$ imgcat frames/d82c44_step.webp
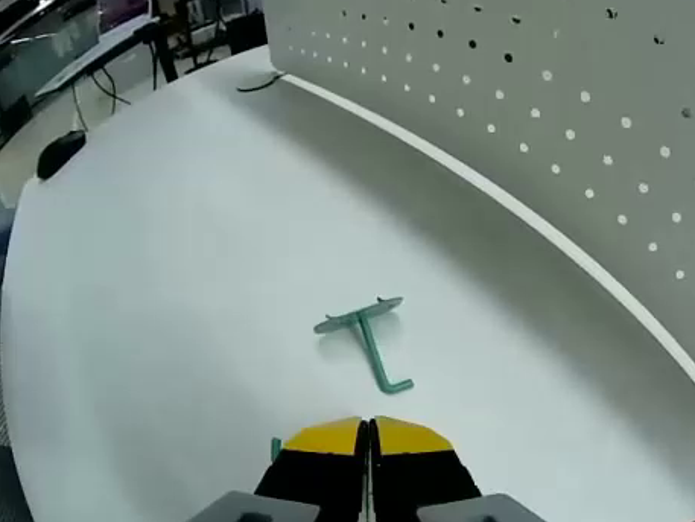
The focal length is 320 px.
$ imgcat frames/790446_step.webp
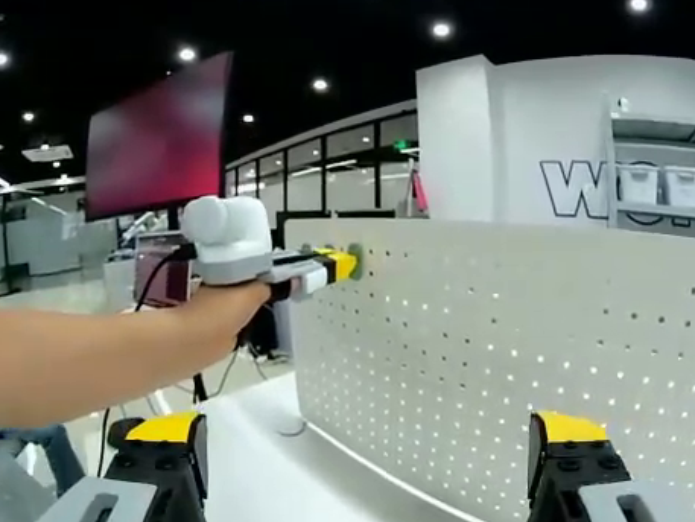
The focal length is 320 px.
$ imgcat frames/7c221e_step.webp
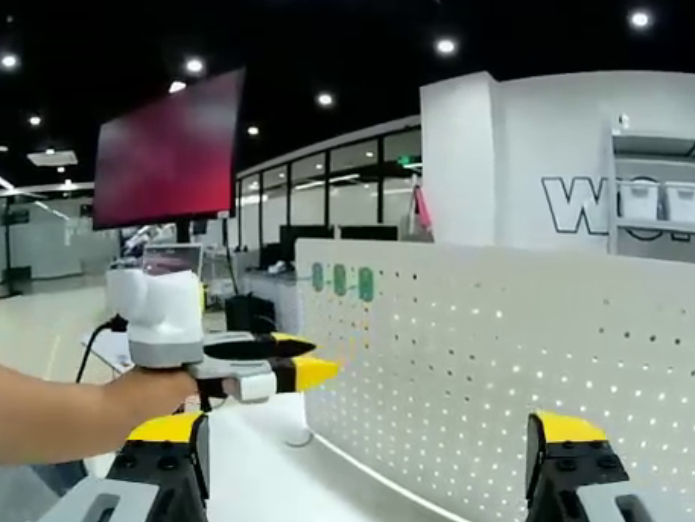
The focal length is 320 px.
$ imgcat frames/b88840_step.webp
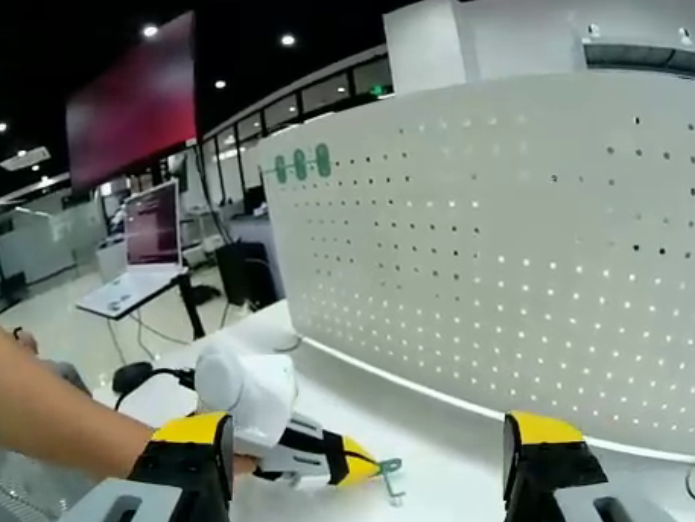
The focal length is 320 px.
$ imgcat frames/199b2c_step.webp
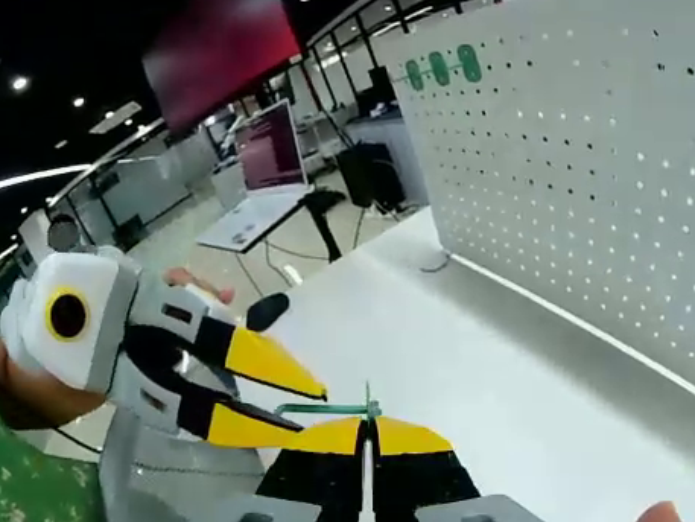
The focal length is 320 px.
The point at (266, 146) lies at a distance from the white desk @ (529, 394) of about 33.4 inches.
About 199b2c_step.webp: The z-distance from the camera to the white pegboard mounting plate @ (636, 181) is 7.1 inches.
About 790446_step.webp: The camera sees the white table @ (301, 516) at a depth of 12.8 inches.
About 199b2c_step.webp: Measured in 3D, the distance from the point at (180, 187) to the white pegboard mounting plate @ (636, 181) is 241.3 inches.
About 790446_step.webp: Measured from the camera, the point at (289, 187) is 209.6 inches away.
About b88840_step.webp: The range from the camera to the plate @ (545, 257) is 9.7 inches.
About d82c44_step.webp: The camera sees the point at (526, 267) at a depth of 6.9 inches.
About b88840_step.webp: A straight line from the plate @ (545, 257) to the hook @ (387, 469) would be 10.2 inches long.
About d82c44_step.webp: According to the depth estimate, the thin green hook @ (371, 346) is 5.8 inches from the camera.
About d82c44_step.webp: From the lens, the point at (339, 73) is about 10.8 inches away.
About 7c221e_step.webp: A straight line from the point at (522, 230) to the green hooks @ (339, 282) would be 98.3 inches long.
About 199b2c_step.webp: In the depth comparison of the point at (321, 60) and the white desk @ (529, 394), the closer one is the white desk @ (529, 394).
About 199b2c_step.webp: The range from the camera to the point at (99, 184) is 179.0 inches.
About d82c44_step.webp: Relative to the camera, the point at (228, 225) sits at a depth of 8.2 inches.
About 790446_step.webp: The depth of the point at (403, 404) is 14.2 inches.
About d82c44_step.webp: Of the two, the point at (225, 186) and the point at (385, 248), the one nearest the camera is the point at (385, 248).
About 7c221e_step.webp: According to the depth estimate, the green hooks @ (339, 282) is 17.8 inches from the camera.
